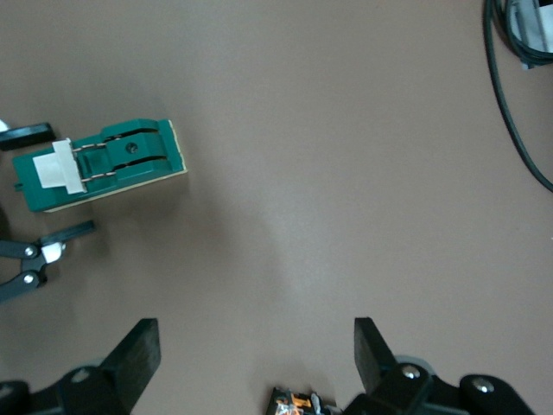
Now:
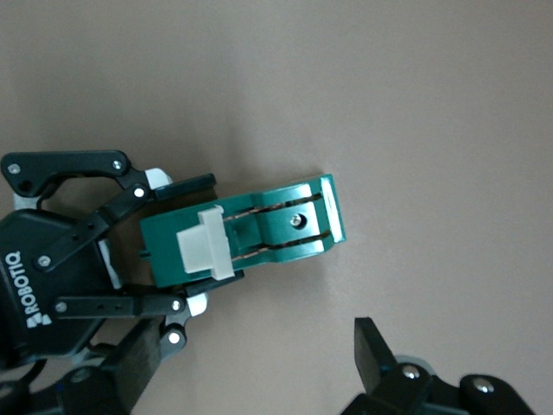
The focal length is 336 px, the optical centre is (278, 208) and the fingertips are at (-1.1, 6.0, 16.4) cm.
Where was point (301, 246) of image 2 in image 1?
[134, 166]
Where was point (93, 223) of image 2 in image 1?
out of view
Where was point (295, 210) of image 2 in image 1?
[127, 139]
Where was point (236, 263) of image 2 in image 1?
[89, 184]
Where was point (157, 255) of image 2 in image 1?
[27, 184]
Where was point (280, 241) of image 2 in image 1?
[117, 164]
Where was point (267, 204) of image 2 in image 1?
[106, 136]
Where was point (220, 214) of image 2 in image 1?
[68, 144]
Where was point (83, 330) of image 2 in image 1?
out of view
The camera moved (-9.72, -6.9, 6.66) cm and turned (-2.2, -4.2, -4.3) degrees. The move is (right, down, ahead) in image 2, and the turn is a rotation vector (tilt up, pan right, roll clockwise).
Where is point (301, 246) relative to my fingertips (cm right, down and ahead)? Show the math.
In image 1: (134, 166)
Lens distortion: small
With the camera's turn undone = (134, 166) rotated by (2.2, 4.2, 4.3) degrees = (165, 145)
Disparity in x = 165 - 301 = -136 px
Pixels from centre = 165 - 278 = -113 px
Depth = (focal length * move right - pixels from centre * move ahead) / disparity = (336 * (-9.72) - (-113) * 6.66) / (-136) = (-3265.92 - (-752.58)) / (-136) = -2513.34 / (-136) = 18.5 cm
Right of the camera = (x - centre x) * depth / focal length = (301 - 278) * 18.5 / 336 = 1.3 cm
Down from the camera = (y - centre y) * depth / focal length = (246 - 208) * 18.5 / 336 = 2.1 cm
Offset = (right, down, depth) - fingertips = (1.3, 2.1, 18.5) - (-1.1, 6.0, 16.4) = (2.4, -3.9, 2.1) cm
Would closing now pinch that exact spot? no
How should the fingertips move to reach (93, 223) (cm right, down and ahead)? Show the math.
In image 1: out of view, so can't triangulate
Estimated depth ~ 17.7 cm
Right of the camera ~ -9.9 cm
Down from the camera ~ 0.8 cm
Offset = (right, down, depth) - fingertips = (-9.9, 0.8, 17.7) - (-1.1, 6.0, 16.4) = (-8.8, -5.2, 1.3) cm
Would closing now pinch that exact spot? no
